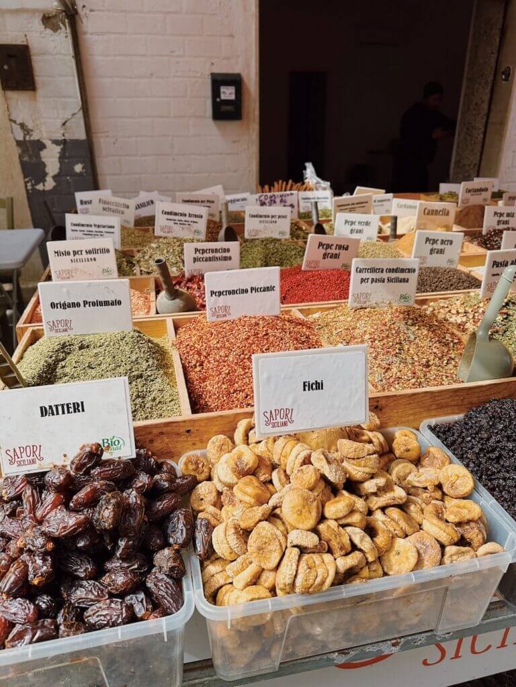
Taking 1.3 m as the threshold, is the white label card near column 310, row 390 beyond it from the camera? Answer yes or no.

No.

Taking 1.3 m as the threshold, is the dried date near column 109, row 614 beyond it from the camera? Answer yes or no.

No.

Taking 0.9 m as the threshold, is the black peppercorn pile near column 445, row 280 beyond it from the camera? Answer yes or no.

Yes.

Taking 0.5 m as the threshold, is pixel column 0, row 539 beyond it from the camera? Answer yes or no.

Yes.

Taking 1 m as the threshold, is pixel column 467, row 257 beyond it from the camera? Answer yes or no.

Yes.

